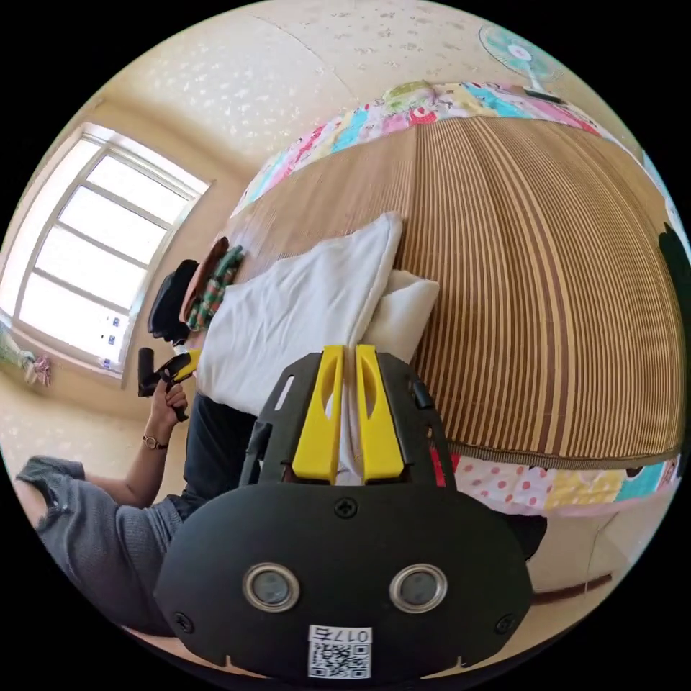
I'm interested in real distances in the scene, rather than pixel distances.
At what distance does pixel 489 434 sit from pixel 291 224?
52.7cm

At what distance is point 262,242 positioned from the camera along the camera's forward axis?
0.47 meters

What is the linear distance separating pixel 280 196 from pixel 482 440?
799 millimetres

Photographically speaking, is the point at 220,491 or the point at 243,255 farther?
the point at 243,255

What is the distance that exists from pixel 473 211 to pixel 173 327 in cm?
93.4

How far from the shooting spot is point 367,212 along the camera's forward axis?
285 mm

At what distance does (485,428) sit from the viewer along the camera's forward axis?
5.60 inches

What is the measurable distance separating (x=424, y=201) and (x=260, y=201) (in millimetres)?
756

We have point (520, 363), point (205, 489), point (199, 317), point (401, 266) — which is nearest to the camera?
point (520, 363)

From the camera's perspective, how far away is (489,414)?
0.472 ft

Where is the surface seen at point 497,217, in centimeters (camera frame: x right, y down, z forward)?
(18.4, -16.5, 16.6)

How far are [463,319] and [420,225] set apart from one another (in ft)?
0.46

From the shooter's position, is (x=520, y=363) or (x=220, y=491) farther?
(x=220, y=491)

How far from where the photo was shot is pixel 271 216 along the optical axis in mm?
511

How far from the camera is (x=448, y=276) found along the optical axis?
19.2 cm

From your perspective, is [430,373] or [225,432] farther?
[225,432]

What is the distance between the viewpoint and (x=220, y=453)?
1.234ft

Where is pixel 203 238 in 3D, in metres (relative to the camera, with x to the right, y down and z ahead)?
(-1.027, -0.839, 1.110)

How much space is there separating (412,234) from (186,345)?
2.706ft

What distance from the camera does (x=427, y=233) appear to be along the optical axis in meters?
0.22

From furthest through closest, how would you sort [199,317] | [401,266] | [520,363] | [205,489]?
[199,317] → [205,489] → [401,266] → [520,363]

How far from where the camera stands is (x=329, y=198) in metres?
0.36

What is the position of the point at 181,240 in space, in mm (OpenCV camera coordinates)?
(-1156, -809, 1011)
